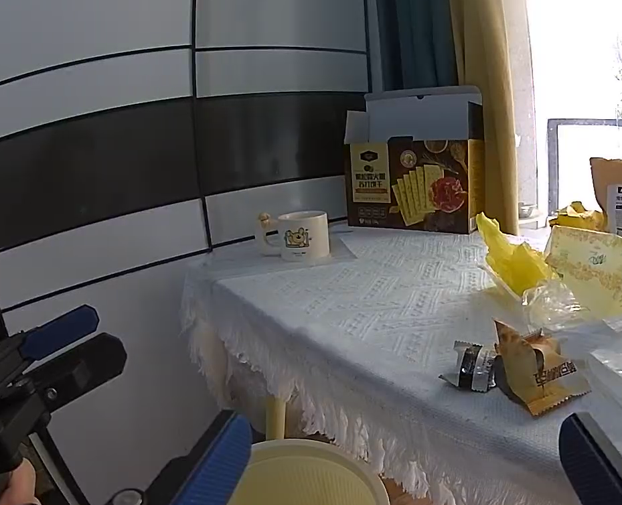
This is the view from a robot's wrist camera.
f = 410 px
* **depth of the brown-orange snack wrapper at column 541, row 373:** 9.9 inches.
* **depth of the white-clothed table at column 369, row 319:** 19.0 inches.
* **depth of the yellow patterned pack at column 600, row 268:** 12.9 inches.
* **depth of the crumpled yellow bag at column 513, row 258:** 17.5 inches.
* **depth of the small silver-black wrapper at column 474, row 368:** 11.6 inches.
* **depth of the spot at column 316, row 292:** 23.5 inches.
